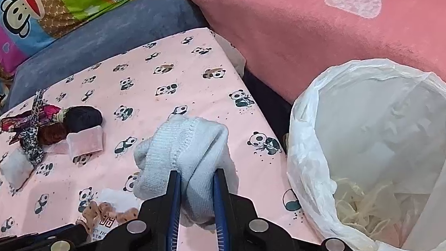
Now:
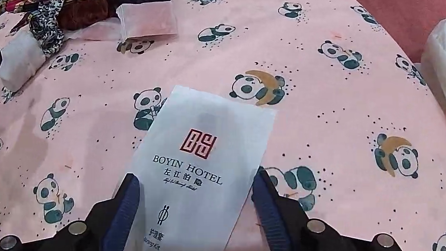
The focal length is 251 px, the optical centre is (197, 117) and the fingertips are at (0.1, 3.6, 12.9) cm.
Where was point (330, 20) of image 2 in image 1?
[204, 115]
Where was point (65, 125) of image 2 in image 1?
[47, 210]
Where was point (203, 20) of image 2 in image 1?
[120, 134]
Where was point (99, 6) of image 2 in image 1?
[60, 129]
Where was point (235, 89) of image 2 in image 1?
[126, 185]
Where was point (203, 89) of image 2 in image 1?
[112, 187]
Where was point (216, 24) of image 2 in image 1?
[127, 137]
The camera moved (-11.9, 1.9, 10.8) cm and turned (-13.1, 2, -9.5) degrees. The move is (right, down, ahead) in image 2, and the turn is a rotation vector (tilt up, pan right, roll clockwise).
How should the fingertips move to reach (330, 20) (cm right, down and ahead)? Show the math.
Same point in image 1: (204, 115)
Lens distortion: too large to triangulate
Estimated depth: about 19.6 cm
Right of the camera: about 12.3 cm
Down from the camera: about -9.0 cm
Offset = (right, down, depth) - fingertips = (12.3, -9.0, 19.6) - (0.1, 3.6, 12.9) = (12.2, -12.6, 6.7) cm
Is that point where the fingertips would close? no
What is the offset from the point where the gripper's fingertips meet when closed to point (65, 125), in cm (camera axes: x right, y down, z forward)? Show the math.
Same point in image 1: (47, 210)
Lens distortion: too large to triangulate
Estimated depth: about 16.9 cm
Right of the camera: about -9.9 cm
Down from the camera: about 0.6 cm
Offset = (right, down, depth) - fingertips = (-9.9, 0.6, 16.9) - (0.1, 3.6, 12.9) = (-10.0, -3.0, 4.0) cm
Is that point where the fingertips would close? no
